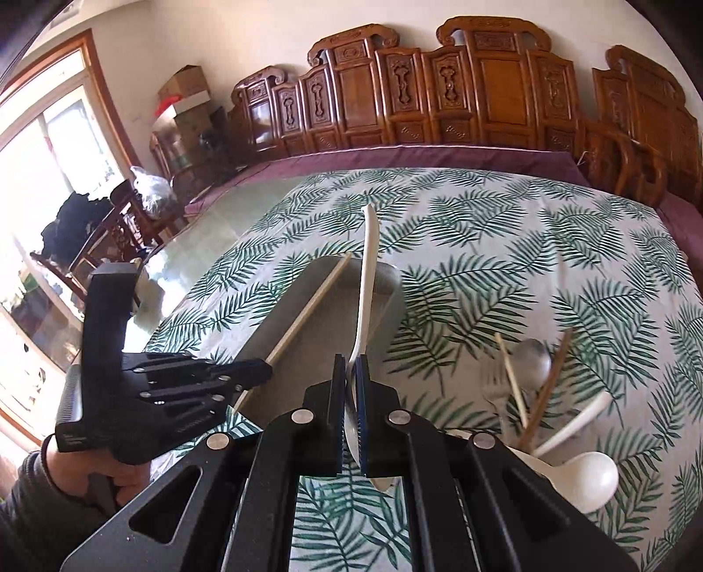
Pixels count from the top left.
From where this photo was taken, how far away is the spot at 316,372?
=> 28.5 centimeters
Estimate how far the spot at 212,256 lies from the spot at 203,328 in the physical scene.
=> 23.3 centimeters
Compute the depth of the spot at 212,256 in camera coordinates.
=> 55.6 centimeters
Tell me how far into the scene the spot at 310,513 sits, measured from the camera.
=> 18.0 centimeters
Which one is more distant from the lens: the spot at 249,265 or the spot at 322,282?
=> the spot at 249,265
How far is the spot at 518,451 located from the spot at 249,265?
=> 48.5 centimeters
How far into the scene is the spot at 203,328, counting from the camera?
=> 38.8 centimeters
How far away from the viewer does the spot at 518,451 sit?
=> 15.2 centimeters
